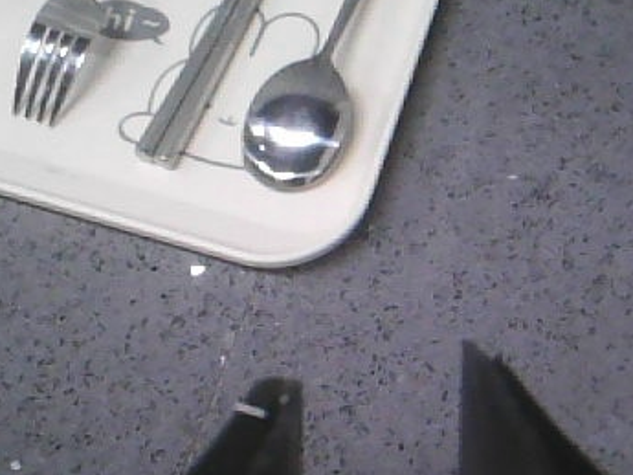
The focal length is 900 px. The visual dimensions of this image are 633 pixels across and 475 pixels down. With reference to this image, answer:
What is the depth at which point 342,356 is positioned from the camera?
29.3 cm

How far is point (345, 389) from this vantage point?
0.289m

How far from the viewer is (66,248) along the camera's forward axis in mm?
315

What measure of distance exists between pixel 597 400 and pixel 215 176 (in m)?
0.148

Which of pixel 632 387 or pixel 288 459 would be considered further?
pixel 632 387

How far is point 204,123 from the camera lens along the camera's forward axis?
33.0cm

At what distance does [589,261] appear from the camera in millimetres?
300

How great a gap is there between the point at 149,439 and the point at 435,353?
93 mm

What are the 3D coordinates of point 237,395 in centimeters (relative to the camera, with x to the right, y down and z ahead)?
(-2.5, 5.0, 29.0)

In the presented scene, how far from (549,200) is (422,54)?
0.248 feet

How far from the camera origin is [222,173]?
0.322 m

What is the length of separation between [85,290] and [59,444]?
0.050 m

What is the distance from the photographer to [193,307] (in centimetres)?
30.3

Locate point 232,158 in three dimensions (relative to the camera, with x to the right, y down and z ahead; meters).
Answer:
(-0.030, -0.028, 0.324)

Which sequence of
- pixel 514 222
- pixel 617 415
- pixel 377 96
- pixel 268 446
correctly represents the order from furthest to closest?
1. pixel 377 96
2. pixel 514 222
3. pixel 617 415
4. pixel 268 446

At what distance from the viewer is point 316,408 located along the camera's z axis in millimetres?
287

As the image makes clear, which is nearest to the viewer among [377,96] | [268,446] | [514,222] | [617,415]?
[268,446]

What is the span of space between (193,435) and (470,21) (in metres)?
0.183

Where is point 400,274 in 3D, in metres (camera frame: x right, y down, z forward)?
(0.028, 0.012, 0.303)

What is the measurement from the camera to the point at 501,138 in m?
0.321

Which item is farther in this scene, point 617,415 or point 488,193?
point 488,193

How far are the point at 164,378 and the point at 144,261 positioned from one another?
0.042 metres
